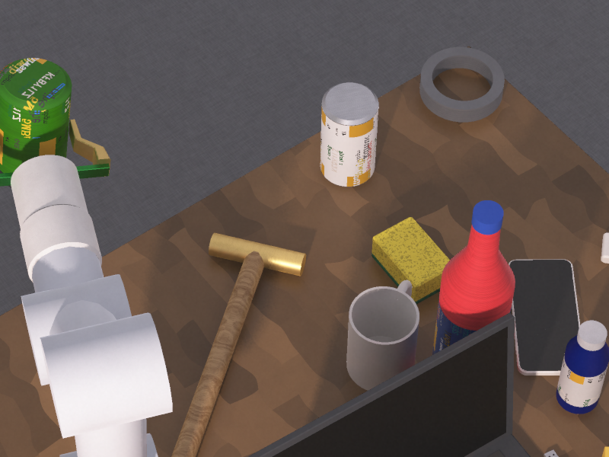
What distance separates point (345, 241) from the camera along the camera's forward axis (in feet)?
6.971

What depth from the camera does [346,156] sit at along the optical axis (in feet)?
6.963

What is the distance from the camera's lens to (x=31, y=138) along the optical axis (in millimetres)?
1719

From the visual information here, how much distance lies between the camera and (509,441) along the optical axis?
1950 mm

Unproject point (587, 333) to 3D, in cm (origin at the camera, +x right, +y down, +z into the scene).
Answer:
(29.6, 11.0, 189.8)

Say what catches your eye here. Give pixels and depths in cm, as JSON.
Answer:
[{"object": "mug", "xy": [381, 324], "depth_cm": 202.2}, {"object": "phone", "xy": [543, 314], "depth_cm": 205.5}]

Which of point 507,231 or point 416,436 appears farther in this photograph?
point 507,231

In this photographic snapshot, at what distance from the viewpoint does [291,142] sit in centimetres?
308.6

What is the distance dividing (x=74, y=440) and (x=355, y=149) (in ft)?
1.548

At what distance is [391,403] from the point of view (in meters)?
1.788

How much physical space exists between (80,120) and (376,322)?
122.4 cm

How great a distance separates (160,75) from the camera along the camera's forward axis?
3.176 m

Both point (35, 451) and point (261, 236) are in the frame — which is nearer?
point (35, 451)

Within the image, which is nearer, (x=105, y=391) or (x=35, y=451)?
(x=105, y=391)

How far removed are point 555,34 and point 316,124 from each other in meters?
0.479

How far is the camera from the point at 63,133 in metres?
1.742

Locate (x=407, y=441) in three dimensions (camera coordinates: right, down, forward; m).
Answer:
(0.105, 0.217, 1.847)

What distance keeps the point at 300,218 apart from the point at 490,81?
1.047 ft
